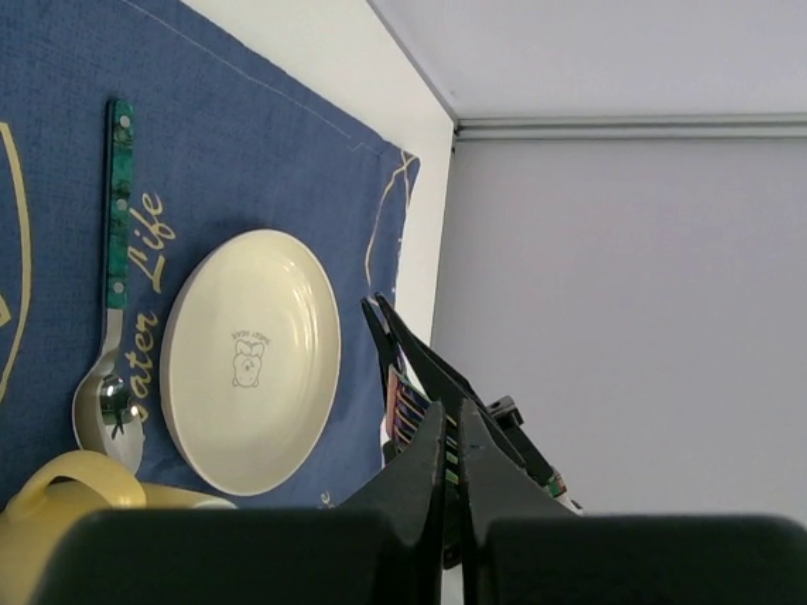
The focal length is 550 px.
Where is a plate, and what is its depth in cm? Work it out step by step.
Position in the image: (249, 352)
Edge pixels: (250, 232), (250, 494)
Apparent size = 494 - 232 = 262 px
True size ≈ 19.1 cm
Distance from the camera = focal length * true size / apparent size = 550 * 19.1 / 262 = 40.1 cm
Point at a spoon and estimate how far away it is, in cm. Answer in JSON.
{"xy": [105, 413], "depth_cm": 30.0}
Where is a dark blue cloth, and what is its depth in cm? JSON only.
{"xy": [240, 149], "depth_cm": 39.4}
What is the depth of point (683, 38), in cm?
61.2
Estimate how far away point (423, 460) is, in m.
0.10
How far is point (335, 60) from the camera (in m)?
0.51
